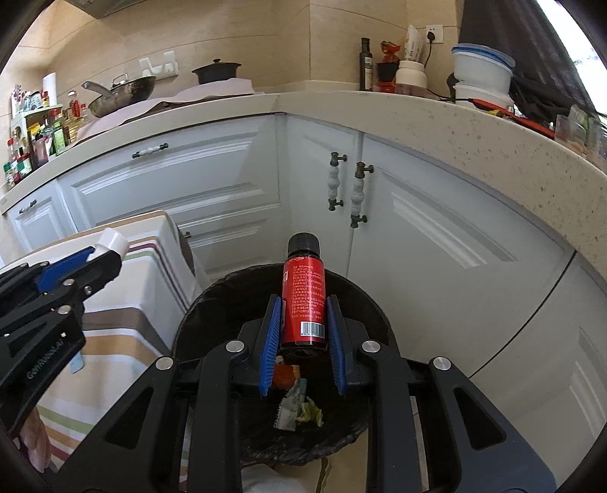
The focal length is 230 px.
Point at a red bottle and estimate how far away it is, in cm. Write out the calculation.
Pixel: (303, 299)
Opposite edges: (282, 290), (325, 291)
Apparent size = √((325 − 282)² + (291 − 290)²) = 43 px
True size ≈ 2.3 cm
Distance = focal length × true size ÷ apparent size = 230 × 2.3 ÷ 43 = 12.3 cm
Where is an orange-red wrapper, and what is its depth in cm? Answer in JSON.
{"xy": [285, 375], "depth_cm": 34.3}
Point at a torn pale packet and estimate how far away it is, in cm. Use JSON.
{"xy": [290, 409], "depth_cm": 30.8}
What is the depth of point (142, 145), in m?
0.52
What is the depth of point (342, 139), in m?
0.40
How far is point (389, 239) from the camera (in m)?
0.35
